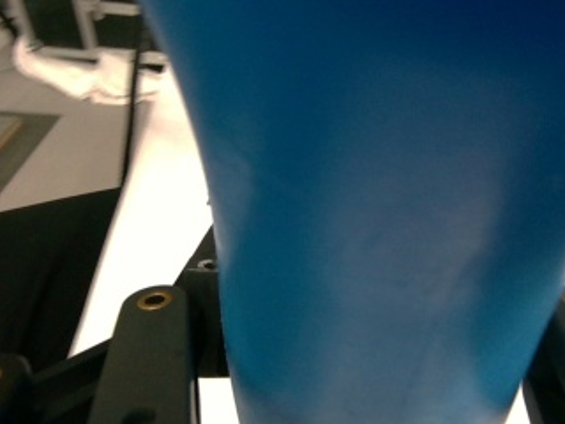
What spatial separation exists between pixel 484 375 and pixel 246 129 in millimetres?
57

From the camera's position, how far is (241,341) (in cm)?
7.1

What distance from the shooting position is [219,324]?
0.084 m

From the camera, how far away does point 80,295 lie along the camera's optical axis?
382mm

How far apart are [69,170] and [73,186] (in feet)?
0.303

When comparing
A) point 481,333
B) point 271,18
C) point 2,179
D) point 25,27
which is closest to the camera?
point 271,18

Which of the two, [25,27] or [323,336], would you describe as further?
[25,27]

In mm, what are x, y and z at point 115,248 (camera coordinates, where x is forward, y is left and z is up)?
(292, 123, -27)

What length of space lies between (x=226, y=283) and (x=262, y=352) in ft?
0.046

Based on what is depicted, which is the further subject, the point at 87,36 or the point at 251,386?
the point at 87,36

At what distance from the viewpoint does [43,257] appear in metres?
0.389

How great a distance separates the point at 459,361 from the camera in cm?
6.0

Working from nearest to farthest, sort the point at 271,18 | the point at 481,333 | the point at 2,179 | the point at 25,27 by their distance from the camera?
the point at 271,18
the point at 481,333
the point at 2,179
the point at 25,27

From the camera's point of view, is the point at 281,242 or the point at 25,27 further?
the point at 25,27

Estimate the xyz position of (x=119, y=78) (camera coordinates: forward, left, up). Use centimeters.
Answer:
(170.3, 70.4, 57.8)

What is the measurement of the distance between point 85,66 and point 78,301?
1.758 m

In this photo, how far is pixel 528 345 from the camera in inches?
2.43

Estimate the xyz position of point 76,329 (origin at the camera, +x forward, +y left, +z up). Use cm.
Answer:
(37.1, 19.2, -11.0)

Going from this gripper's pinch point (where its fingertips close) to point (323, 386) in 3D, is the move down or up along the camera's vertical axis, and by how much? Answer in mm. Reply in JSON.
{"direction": "down", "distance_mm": 24}

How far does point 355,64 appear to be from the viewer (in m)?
0.036

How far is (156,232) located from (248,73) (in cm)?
28.4

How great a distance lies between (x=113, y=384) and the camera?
0.189 feet

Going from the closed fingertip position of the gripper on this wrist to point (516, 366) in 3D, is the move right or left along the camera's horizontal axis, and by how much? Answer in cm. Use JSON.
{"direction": "right", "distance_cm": 2.5}

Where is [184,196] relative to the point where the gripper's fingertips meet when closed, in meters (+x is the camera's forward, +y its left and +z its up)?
(0.227, 0.100, 0.019)

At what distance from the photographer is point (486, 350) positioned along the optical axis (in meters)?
0.059

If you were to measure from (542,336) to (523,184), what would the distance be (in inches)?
1.76

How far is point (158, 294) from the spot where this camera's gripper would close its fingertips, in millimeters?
53
